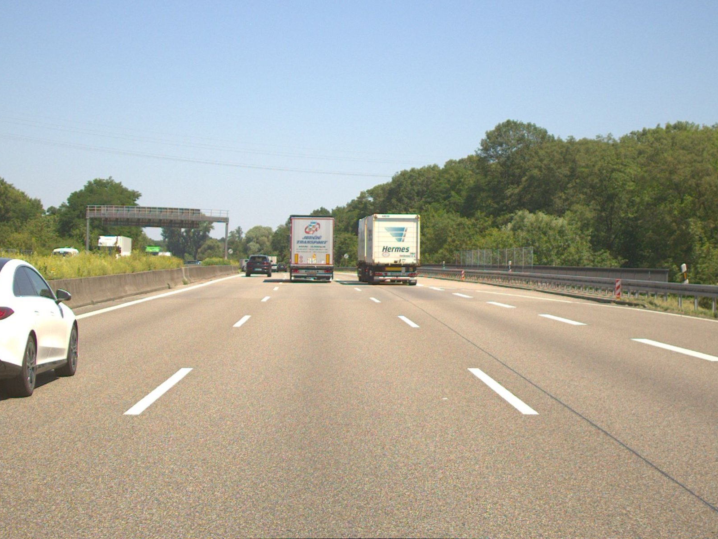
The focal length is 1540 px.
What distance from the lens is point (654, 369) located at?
20788 mm

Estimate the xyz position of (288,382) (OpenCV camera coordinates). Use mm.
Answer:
(-841, 1335, 18266)

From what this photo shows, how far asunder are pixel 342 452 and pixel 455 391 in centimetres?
550

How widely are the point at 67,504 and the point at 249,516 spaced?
1.18 m

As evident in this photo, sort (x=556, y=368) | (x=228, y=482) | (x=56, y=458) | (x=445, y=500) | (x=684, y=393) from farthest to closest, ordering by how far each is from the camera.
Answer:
(x=556, y=368) → (x=684, y=393) → (x=56, y=458) → (x=228, y=482) → (x=445, y=500)

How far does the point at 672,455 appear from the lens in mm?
11894

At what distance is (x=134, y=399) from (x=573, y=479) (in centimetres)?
666

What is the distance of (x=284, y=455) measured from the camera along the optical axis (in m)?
11.7

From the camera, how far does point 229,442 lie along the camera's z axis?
1244cm

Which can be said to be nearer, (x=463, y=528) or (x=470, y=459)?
(x=463, y=528)

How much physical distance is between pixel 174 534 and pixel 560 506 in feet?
8.25

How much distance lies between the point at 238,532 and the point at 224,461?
290cm

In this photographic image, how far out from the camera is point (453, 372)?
20064 millimetres

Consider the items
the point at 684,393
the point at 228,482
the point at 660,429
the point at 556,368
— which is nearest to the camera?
the point at 228,482

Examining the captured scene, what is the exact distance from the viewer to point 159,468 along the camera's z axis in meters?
11.0

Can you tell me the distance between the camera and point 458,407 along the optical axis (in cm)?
1561

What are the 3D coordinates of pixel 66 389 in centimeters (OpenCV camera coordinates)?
(-328, 134, 1725)

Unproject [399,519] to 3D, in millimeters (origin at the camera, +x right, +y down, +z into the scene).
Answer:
(236, 1439, 8938)

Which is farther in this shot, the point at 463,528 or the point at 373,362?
the point at 373,362

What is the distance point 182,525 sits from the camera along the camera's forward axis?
8.66 m

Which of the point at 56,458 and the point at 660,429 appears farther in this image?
the point at 660,429

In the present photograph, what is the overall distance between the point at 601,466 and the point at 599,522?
2.33 meters

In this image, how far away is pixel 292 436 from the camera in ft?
42.7
